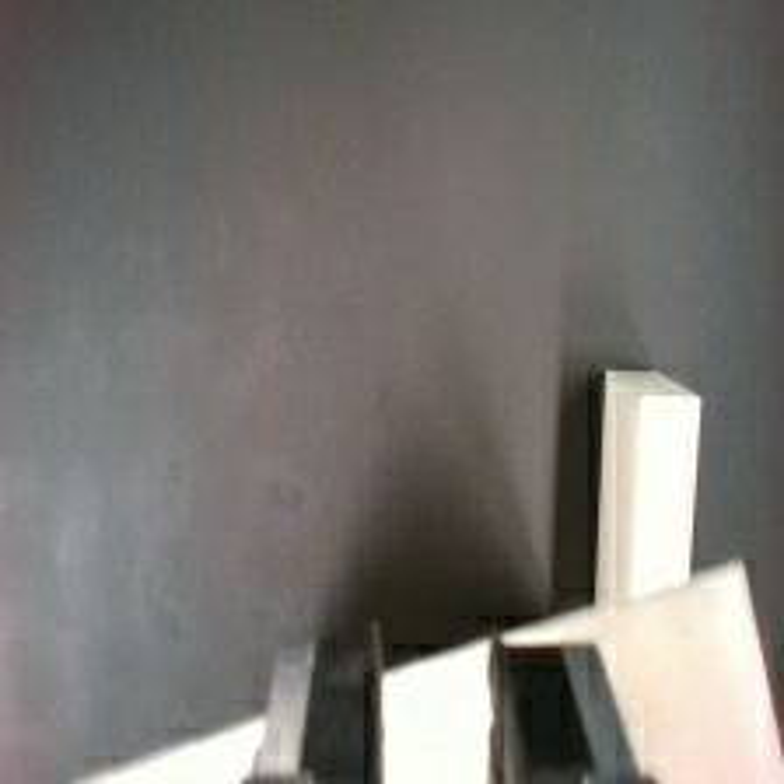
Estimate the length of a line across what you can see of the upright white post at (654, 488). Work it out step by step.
Physical span ≈ 3.3 cm
Edges: (600, 487), (694, 490)
Span in the image = √((694 - 600)² + (490 - 487)²) = 94 px
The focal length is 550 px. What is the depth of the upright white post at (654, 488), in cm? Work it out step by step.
Depth = focal length · physical span / span in the image = 550 · 3.3 / 94 = 19.3 cm
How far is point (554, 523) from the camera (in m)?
0.221
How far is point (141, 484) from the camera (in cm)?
21.3
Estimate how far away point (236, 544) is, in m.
0.217
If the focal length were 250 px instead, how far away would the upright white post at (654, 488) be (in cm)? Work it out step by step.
Depth = focal length · physical span / span in the image = 250 · 3.3 / 94 = 8.8 cm
